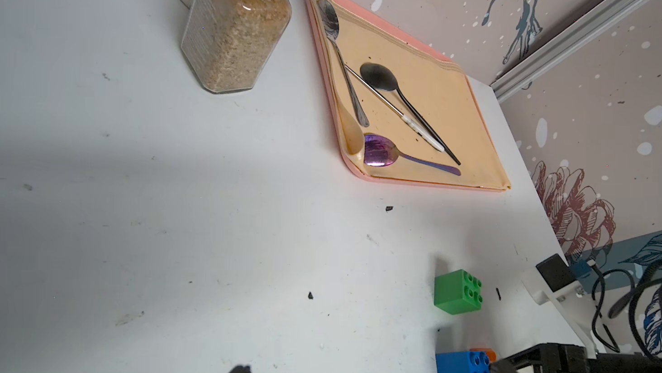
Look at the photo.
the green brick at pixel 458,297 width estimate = 4.9 centimeters.
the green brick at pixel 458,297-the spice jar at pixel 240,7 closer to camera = The spice jar.
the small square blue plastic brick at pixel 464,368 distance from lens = 28.7 centimeters.
